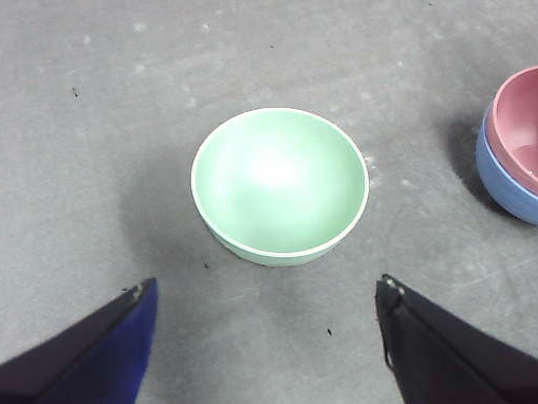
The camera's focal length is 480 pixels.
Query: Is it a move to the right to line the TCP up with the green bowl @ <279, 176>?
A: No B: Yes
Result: B: Yes
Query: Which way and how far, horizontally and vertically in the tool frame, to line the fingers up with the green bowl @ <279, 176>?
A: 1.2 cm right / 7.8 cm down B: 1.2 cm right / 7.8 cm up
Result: A: 1.2 cm right / 7.8 cm down
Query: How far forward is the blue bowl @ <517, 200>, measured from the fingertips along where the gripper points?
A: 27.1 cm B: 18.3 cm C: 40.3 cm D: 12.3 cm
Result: A: 27.1 cm
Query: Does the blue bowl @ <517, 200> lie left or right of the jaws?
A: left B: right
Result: B: right
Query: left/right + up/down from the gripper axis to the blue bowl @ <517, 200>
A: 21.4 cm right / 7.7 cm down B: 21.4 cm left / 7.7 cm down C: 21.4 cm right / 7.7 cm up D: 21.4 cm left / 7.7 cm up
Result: A: 21.4 cm right / 7.7 cm down
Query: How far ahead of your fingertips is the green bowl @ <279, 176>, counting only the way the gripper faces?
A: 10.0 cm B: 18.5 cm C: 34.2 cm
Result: C: 34.2 cm
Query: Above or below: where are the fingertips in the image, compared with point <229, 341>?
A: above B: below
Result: A: above
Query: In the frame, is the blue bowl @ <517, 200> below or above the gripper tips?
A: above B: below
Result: A: above
